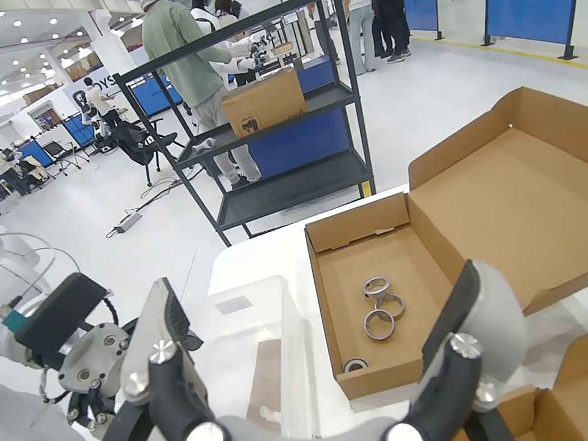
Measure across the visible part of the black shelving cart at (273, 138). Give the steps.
True size ≈ 74.8 cm
Opposite edges: (225, 27), (302, 203)
Size in the image = √((302 − 225)² + (203 − 27)²) = 192 px
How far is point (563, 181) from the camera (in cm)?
35.5
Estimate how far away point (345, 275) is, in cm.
51.6
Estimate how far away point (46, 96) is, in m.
4.973
